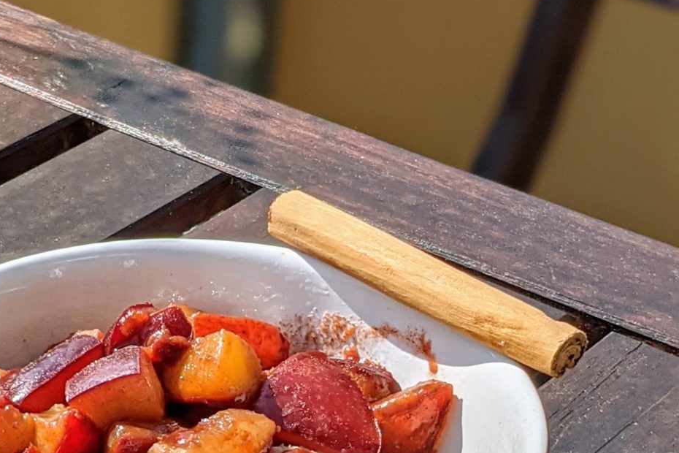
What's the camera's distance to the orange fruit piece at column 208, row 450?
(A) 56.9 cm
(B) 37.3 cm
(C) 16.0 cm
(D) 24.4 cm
(A) 56.9 cm
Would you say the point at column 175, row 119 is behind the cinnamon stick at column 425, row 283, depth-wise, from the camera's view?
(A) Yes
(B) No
(A) Yes
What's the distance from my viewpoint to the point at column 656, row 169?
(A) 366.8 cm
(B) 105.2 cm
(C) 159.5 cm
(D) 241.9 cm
(C) 159.5 cm
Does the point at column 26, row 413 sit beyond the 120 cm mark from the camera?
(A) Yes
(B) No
(B) No
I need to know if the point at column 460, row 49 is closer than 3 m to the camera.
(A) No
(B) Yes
(B) Yes
